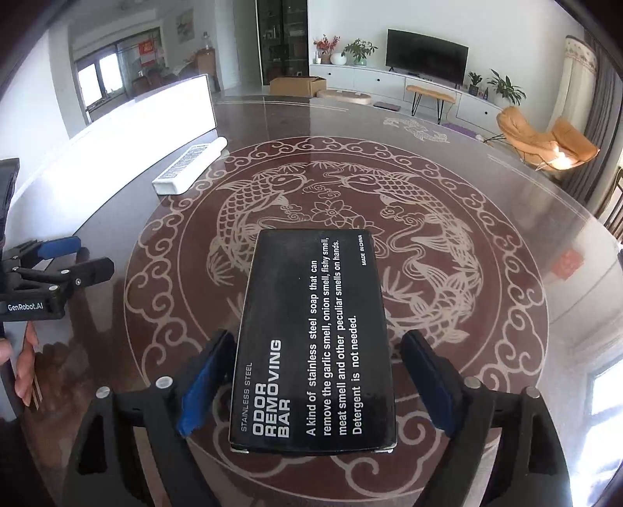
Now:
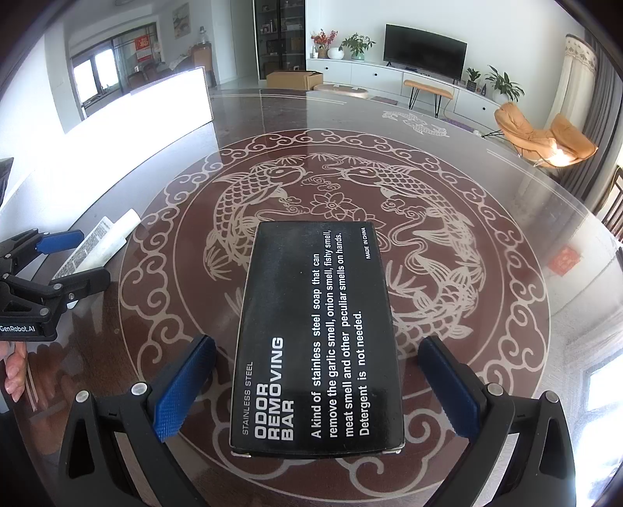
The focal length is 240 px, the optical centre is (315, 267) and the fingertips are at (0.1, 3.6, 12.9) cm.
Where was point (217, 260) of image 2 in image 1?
[220, 266]
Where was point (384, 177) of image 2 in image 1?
[384, 184]
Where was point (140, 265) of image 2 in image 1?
[145, 270]
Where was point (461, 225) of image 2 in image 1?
[459, 231]
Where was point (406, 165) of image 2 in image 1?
[406, 172]
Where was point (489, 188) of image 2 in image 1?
[489, 194]
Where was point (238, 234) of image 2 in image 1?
[240, 241]
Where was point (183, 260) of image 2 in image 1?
[187, 266]
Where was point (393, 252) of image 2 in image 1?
[391, 258]
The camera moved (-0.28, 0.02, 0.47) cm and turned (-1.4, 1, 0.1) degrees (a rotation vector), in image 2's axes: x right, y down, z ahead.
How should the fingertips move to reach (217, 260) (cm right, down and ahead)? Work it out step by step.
Match in image 1: (220, 266)
Lens distortion: small
Corrected for the turn = (220, 266) rotated by (1.4, -1, -0.1) degrees = (215, 260)
Disparity in x = 215 - 217 = -2 px, too small to triangulate
Depth by eye ≈ 14.7 cm
Right of the camera ≈ -6.4 cm
Down from the camera ≈ -0.5 cm
Offset = (right, down, depth) - fingertips = (-6.4, -0.5, 14.7) - (0.1, 3.6, 12.9) = (-6.5, -4.1, 1.8) cm
Would closing now pinch that exact spot? no
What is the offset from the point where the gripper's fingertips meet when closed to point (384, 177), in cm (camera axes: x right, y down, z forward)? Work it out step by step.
Match in image 1: (384, 184)
Lens distortion: small
Corrected for the turn = (384, 184) rotated by (1.4, -1, -0.1) degrees = (380, 178)
Disparity in x = 380 - 384 = -4 px, too small to triangulate
Depth by eye ≈ 20.4 cm
Right of the camera ≈ 6.4 cm
Down from the camera ≈ -8.4 cm
Offset = (right, down, depth) - fingertips = (6.4, -8.4, 20.4) - (0.1, 3.6, 12.9) = (6.3, -12.0, 7.5) cm
Would closing now pinch that exact spot? no
